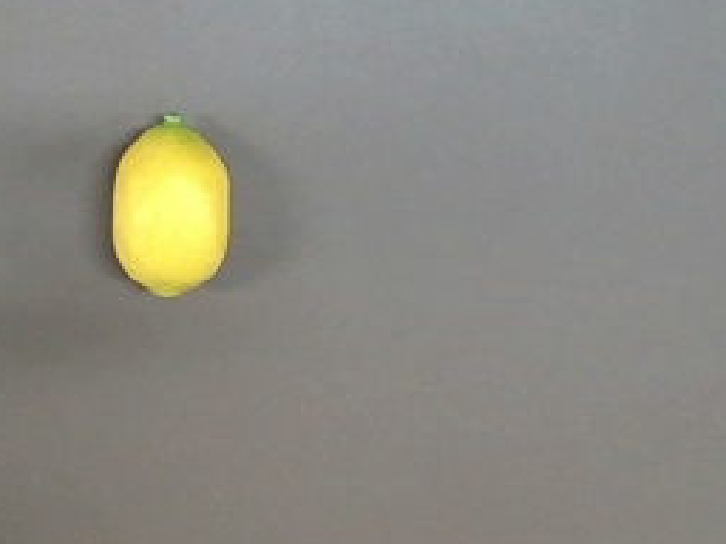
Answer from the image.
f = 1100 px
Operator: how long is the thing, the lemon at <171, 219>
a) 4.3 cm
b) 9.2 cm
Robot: b) 9.2 cm
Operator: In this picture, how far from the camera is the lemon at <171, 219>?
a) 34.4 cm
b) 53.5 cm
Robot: b) 53.5 cm
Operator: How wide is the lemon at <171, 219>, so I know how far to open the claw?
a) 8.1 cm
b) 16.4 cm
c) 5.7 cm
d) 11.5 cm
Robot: c) 5.7 cm
